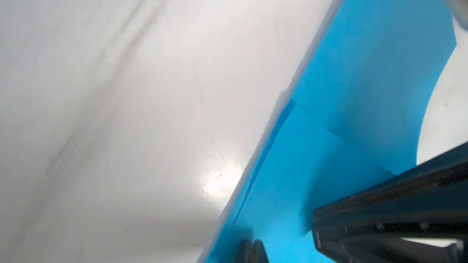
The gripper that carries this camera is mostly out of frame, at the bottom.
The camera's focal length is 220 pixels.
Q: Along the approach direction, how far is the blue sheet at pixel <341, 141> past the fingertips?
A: 4 centimeters.
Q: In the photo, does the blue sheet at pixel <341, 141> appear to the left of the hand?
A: Nope.
